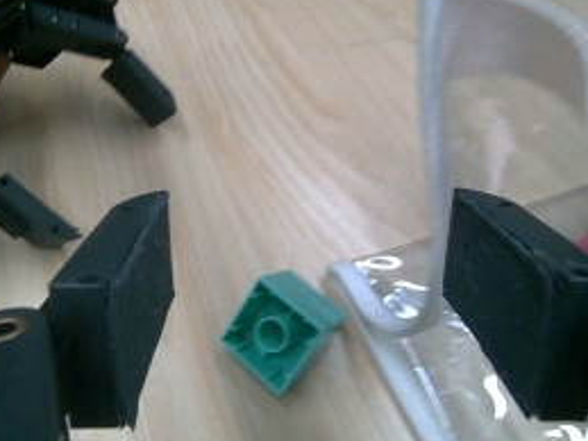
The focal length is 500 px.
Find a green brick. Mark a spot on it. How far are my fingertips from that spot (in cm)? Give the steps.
Where the fingertips would meet: at (308, 218), depth ≈ 11.2 cm
Green brick: at (282, 330), depth ≈ 18.9 cm
Forward = object depth − fingertip depth = 18.9 − 11.2 = 7.7 cm
Right of the fingertips ≈ -0.4 cm
Down from the fingertips ≈ 4.8 cm
Total distance = √(forward² + right² + down²) = √(7.7² + (-0.4)² + 4.8²) = 9.1 cm
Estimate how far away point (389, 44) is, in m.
0.35
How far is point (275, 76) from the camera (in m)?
0.32
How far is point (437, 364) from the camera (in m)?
0.20
